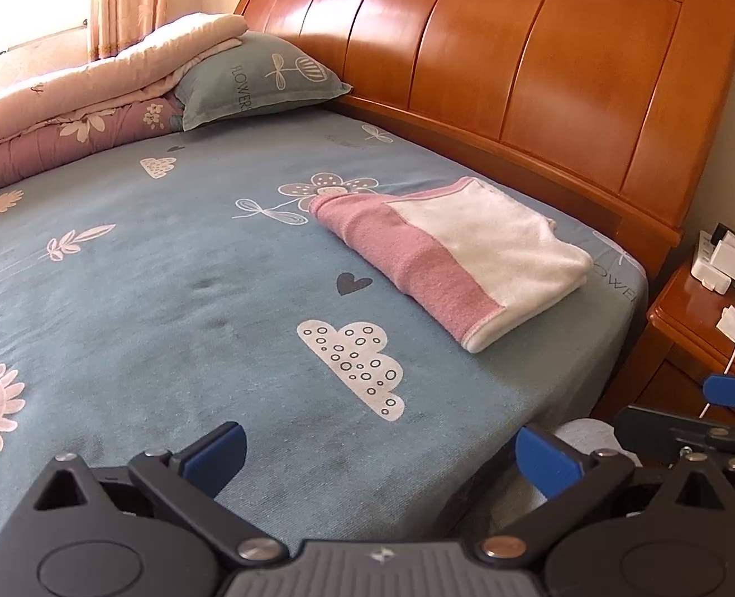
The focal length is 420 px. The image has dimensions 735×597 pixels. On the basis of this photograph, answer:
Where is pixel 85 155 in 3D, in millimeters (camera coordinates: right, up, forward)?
(-683, 359, 802)

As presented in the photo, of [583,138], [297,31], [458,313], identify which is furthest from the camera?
[297,31]

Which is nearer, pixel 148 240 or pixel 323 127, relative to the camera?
pixel 148 240

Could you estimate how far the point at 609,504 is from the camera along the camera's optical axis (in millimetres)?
75

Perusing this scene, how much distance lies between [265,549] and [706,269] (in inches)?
27.66

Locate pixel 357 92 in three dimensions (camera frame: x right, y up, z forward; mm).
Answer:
(-29, 545, 1014)

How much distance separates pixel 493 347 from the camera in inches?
15.72

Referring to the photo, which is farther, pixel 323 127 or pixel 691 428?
pixel 323 127

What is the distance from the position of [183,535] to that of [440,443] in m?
0.277

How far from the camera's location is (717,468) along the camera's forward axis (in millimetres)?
68

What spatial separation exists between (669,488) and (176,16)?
2.806m

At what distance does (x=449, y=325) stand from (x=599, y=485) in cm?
31.4

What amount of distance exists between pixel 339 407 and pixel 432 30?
0.848 m

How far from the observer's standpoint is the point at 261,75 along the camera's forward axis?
90.1 cm

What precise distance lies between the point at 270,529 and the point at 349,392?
136 millimetres

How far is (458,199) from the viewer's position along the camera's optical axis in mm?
561

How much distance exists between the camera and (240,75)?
0.875 metres

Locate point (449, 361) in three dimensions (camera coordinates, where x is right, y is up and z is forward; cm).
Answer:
(7.6, -5.8, 38.0)

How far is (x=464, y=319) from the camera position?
0.381 m

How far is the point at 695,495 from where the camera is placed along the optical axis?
2.68 inches

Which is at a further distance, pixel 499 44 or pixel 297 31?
pixel 297 31

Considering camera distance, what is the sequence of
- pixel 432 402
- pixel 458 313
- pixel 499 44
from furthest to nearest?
pixel 499 44 → pixel 458 313 → pixel 432 402

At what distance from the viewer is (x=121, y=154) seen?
796 millimetres
